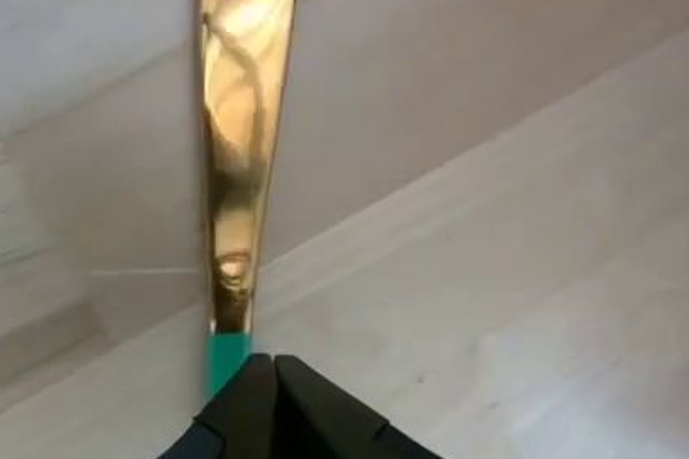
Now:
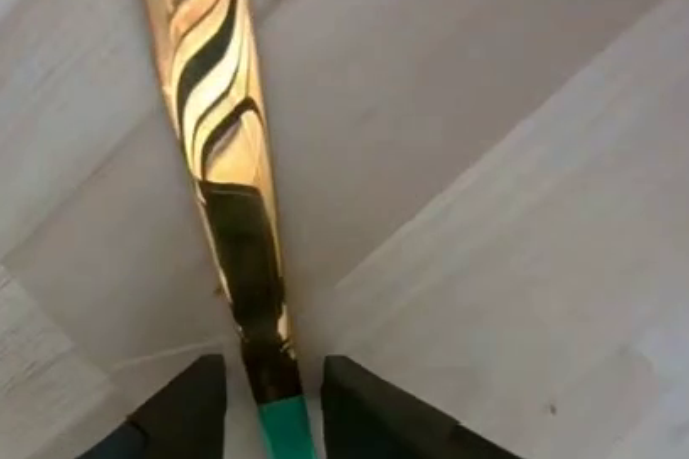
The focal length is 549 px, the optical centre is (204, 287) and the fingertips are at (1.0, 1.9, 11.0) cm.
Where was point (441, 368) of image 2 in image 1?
[352, 331]
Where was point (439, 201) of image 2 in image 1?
[396, 196]
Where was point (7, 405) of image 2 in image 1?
out of view
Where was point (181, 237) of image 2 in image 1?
[175, 174]
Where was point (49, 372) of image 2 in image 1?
[23, 264]
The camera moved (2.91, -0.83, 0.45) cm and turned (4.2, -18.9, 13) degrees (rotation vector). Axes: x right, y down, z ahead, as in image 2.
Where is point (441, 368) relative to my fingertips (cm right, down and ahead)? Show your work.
Same point in image 1: (352, 331)
Lens distortion: small
Without the rotation = (352, 331) rotated by (-4.2, 18.9, -13) degrees = (587, 319)
Parallax in x = 587 − 441 = 146 px
Pixels from centre = 587 − 204 = 383 px
Depth = (focal length × move right − pixels from centre × move ahead) ÷ parallax = (549 × 2.91 − 383 × 0.45) ÷ 146 = (1597.59 − 172.35) ÷ 146 = 1425.24 ÷ 146 = 9.8 cm
Right of the camera = (x − centre x) × depth ÷ focal length = (441 − 204) × 9.8 ÷ 549 = 4.2 cm
Down from the camera = (y − centre y) × depth ÷ focal length = (368 − 287) × 9.8 ÷ 549 = 1.4 cm
Offset = (right, down, depth) − fingertips = (4.2, 1.4, 9.8) − (1.0, 1.9, 11.0) = (3.2, -0.5, -1.2) cm
If I closed now, would that point be between the fingertips? maybe
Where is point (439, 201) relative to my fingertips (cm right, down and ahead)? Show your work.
Same point in image 1: (396, 196)
Lens distortion: small
Without the rotation = (396, 196) rotated by (-4.2, 18.9, -13) degrees = (601, 153)
Parallax in x = 601 − 439 = 162 px
Pixels from centre = 601 − 204 = 397 px
Depth = (focal length × move right − pixels from centre × move ahead) ÷ parallax = (549 × 2.91 − 397 × 0.45) ÷ 162 = (1597.59 − 178.65) ÷ 162 = 1418.94 ÷ 162 = 8.8 cm
Right of the camera = (x − centre x) × depth ÷ focal length = (439 − 204) × 8.8 ÷ 549 = 3.8 cm
Down from the camera = (y − centre y) × depth ÷ focal length = (201 − 287) × 8.8 ÷ 549 = -1.4 cm
Offset = (right, down, depth) − fingertips = (3.8, -1.4, 8.8) − (1.0, 1.9, 11.0) = (2.8, -3.3, -2.2) cm
If I closed now, would that point be between the fingertips? no
